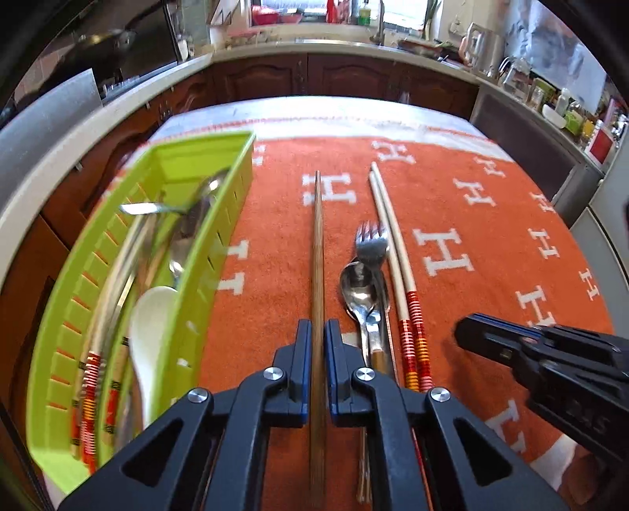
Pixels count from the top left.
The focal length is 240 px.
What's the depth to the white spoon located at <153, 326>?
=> It's roughly 11.1 centimeters from the lens.
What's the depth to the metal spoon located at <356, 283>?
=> It's roughly 14.4 centimeters from the lens.
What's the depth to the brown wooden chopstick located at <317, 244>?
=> It's roughly 16.1 centimeters from the lens.
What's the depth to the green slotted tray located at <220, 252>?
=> It's roughly 15.1 centimeters from the lens.
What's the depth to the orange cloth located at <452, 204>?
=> It's roughly 20.8 centimeters from the lens.
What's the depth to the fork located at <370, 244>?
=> It's roughly 15.0 centimeters from the lens.
